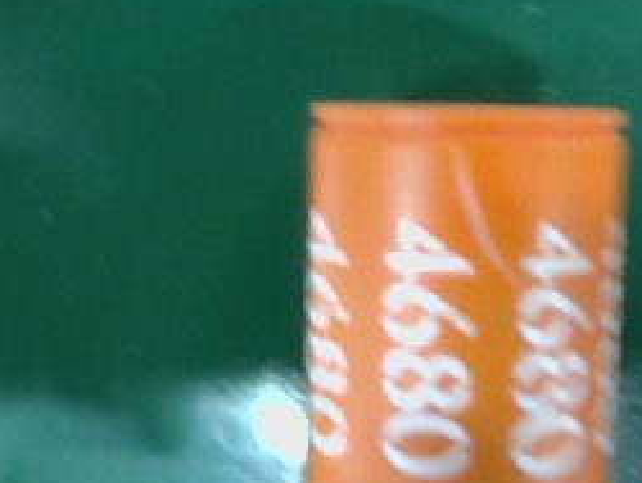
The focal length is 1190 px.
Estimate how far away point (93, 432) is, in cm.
19.9
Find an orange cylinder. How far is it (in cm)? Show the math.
Pixel: (463, 224)
Edge pixels: (308, 390), (611, 399)
Apparent span = sqrt((611 - 308)^2 + (399 - 390)^2) = 303 px
Real span: about 4.4 cm
Depth = focal length * real span / apparent span = 1190 * 4.4 / 303 = 17.3 cm
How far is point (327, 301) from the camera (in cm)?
16.8
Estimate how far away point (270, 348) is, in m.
0.199
